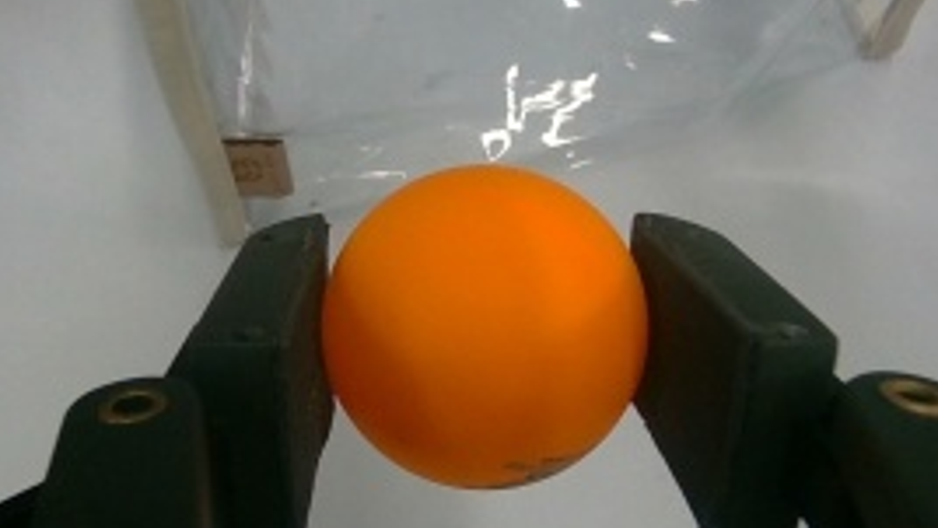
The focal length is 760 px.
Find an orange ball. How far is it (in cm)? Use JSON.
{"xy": [484, 326], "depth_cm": 8.8}
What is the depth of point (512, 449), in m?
0.09
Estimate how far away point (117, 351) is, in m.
0.27
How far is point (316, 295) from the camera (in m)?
0.10
